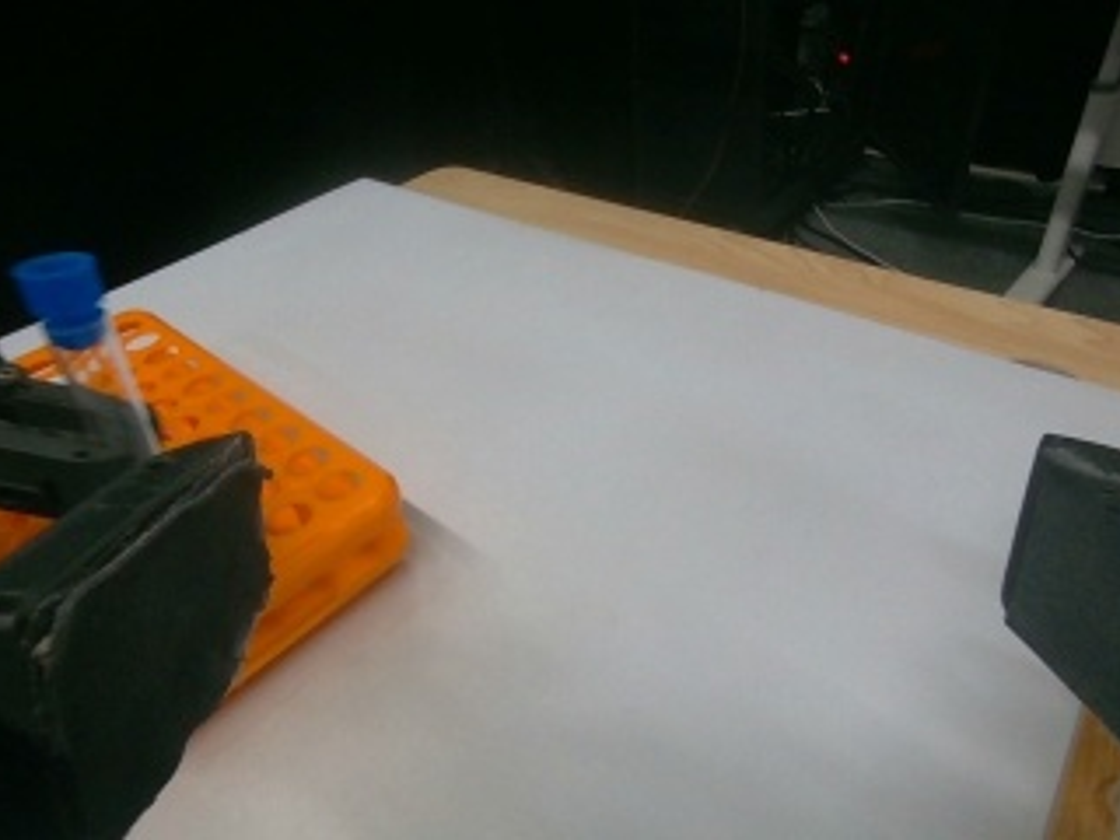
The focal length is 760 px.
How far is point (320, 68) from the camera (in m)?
1.23
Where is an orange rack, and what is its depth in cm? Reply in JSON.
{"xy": [330, 498], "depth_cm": 29.6}
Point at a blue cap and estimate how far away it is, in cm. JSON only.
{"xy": [57, 281], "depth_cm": 17.1}
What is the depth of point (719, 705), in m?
0.26
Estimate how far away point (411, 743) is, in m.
0.26
